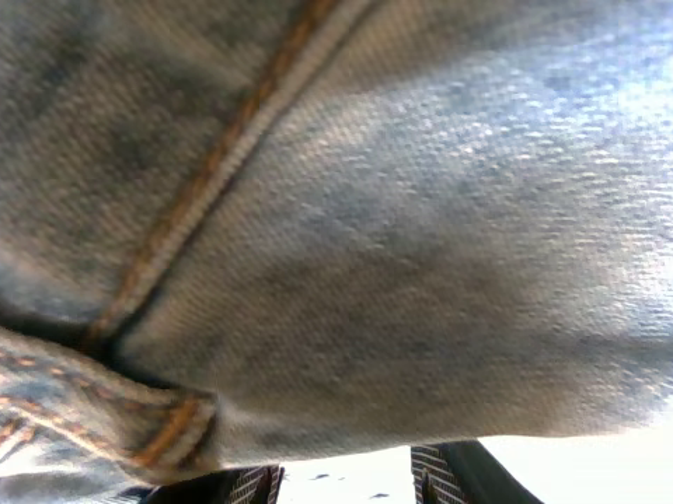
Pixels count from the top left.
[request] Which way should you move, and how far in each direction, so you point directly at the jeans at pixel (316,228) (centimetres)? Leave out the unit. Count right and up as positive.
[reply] -0.4, 4.7
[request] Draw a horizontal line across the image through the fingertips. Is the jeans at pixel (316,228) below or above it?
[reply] above
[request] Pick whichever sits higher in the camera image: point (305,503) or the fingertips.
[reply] the fingertips
